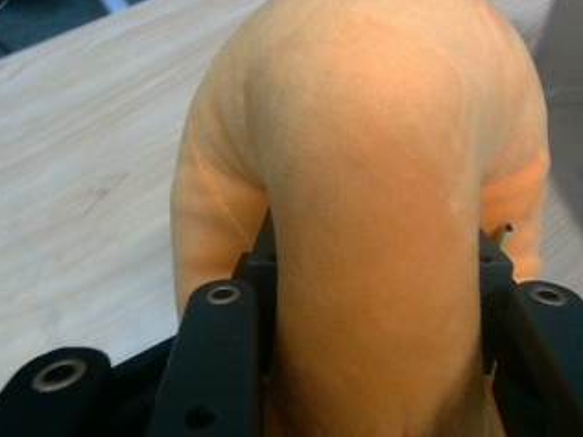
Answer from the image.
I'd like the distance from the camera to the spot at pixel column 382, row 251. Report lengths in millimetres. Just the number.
67

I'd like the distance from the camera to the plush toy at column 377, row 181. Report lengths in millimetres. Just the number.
67

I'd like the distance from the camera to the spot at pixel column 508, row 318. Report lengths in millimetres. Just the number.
72

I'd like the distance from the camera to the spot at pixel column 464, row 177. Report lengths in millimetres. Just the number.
70

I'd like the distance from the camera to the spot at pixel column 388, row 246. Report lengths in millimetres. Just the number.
67

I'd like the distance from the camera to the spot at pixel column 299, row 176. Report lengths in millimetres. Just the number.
70

